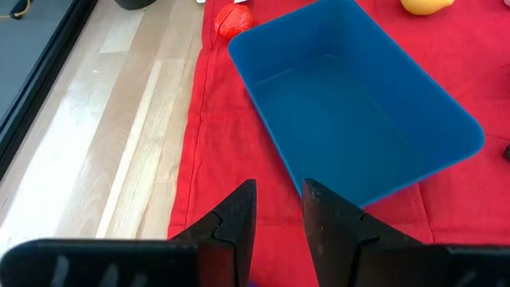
Q: What is the fingertip distance to the ribbed orange toy seen at (234, 17)? I need it in centimeters. Roughly is fine. Tell me briefly.
A: My estimate: 26 centimeters.
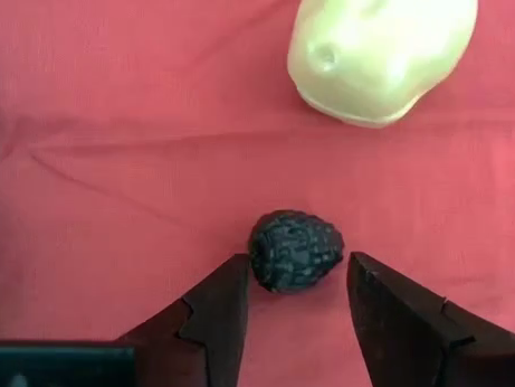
Q: What is the fingertip distance to the dark blackberry seen at (295, 245)? I need it in centimeters. Roughly is fine. Tell me briefly.
A: My estimate: 1 centimeter.
